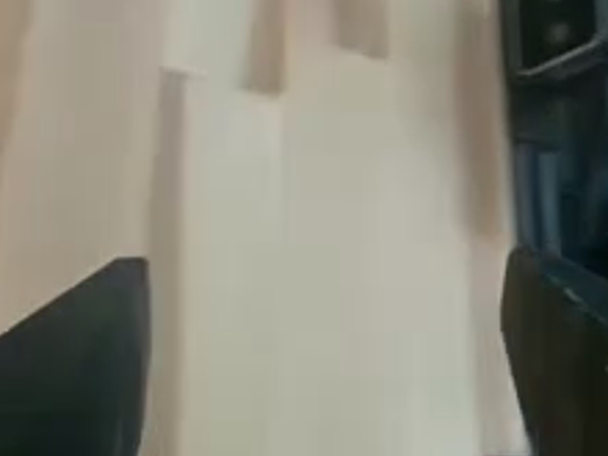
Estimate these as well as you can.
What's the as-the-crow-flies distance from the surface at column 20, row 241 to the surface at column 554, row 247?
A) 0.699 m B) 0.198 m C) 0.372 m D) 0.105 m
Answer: B
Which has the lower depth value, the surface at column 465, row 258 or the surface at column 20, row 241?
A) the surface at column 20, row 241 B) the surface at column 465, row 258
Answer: A
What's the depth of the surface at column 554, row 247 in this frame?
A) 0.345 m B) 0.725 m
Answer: A
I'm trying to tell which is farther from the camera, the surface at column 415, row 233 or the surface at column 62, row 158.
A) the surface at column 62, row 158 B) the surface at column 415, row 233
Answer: B
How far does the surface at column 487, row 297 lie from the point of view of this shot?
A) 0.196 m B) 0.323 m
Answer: B
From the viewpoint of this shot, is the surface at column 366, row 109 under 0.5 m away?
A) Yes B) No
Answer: A
